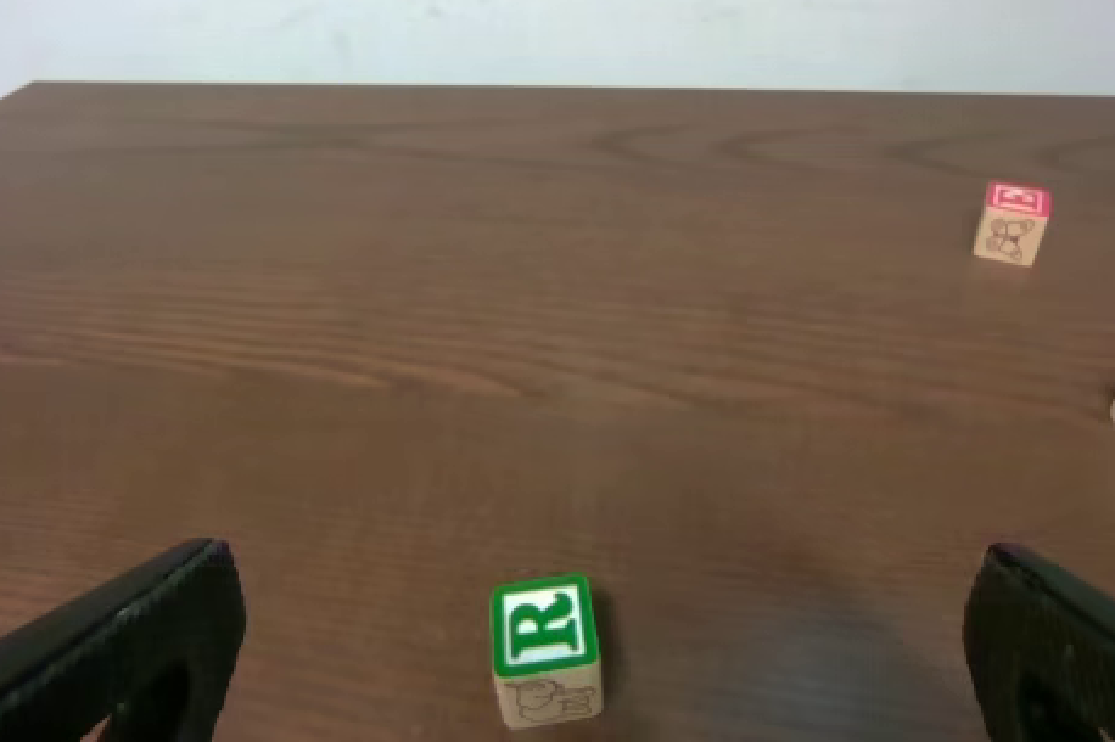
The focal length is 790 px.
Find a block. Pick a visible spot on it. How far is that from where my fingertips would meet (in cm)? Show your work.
Where the fingertips would meet: at (589, 584), depth ≈ 9.5 cm
Block: at (539, 611), depth ≈ 23.2 cm
Forward = object depth − fingertip depth = 23.2 − 9.5 = 13.7 cm
Right of the fingertips ≈ -1.6 cm
Down from the fingertips ≈ 5.7 cm
Straight-line distance = √(forward² + right² + down²) = √(13.7² + (-1.6)² + 5.7²) = 14.9 cm
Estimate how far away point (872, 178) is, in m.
0.490
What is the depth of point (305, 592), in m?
0.274
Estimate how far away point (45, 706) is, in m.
0.064
